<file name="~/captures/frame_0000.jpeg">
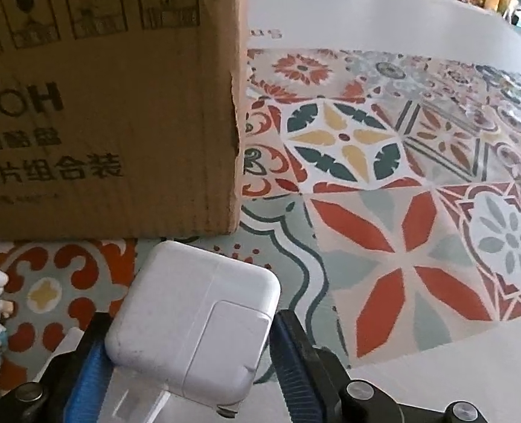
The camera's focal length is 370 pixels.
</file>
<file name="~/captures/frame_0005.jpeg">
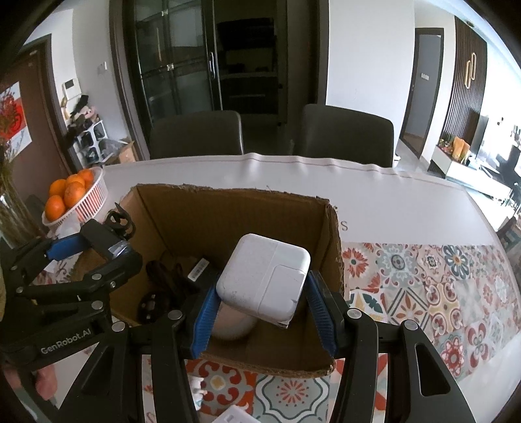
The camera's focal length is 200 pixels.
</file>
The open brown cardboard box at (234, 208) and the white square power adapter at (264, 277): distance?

They're about 114 millimetres apart.

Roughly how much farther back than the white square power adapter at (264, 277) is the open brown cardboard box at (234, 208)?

Around 102 millimetres deeper.

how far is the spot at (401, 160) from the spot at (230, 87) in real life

That's roughly 2501 millimetres.

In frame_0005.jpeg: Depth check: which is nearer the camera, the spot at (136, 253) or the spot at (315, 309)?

The spot at (315, 309) is nearer.

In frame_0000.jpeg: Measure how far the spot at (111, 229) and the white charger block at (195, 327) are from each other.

The distance is about 92 millimetres.

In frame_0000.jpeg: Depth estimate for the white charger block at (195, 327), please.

Around 97 millimetres.

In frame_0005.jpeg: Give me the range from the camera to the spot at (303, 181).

Its depth is about 456 millimetres.

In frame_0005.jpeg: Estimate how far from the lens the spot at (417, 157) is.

Its depth is about 2162 millimetres.

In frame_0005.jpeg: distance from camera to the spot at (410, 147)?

Close to 2394 millimetres.

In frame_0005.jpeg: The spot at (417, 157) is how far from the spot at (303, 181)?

Approximately 2880 millimetres.

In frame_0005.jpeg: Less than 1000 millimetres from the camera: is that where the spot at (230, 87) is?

No.

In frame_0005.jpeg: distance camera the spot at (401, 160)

The depth is 2043 millimetres.

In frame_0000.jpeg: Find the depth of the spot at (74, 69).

103 millimetres, roughly.

